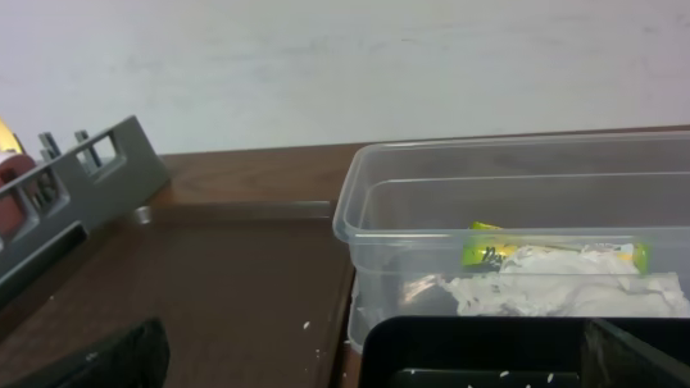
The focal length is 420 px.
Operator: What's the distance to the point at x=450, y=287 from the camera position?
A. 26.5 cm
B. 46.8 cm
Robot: A.
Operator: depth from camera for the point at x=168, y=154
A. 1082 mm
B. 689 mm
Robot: B.
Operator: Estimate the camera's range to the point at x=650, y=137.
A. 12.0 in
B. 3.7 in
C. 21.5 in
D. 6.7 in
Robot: A.
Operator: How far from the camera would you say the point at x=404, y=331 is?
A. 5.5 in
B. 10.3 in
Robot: B.
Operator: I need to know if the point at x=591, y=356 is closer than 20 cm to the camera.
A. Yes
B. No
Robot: A.
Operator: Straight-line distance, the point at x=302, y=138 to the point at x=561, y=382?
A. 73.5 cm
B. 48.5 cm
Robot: B.
